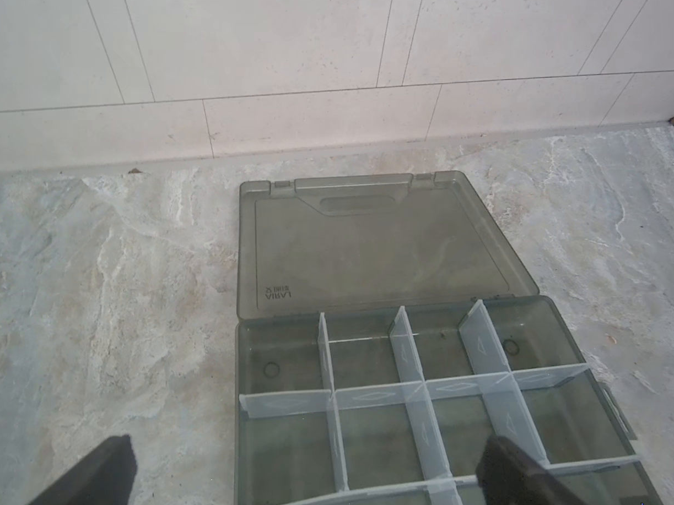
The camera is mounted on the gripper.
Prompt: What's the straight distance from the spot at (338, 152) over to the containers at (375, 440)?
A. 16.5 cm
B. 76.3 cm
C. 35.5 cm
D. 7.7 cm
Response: C.

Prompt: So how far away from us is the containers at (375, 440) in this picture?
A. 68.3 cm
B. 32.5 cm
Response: B.

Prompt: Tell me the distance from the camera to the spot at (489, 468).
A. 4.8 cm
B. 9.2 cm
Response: B.

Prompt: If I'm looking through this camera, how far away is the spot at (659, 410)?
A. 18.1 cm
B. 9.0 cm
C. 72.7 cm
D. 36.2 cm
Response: D.

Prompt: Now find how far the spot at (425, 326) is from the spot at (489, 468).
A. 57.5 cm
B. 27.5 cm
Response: B.

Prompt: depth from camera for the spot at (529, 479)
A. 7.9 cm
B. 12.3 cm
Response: A.

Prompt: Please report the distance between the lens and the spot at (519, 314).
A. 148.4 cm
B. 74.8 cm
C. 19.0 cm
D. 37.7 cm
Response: D.

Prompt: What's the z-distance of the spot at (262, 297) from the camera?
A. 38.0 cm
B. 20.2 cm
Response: A.

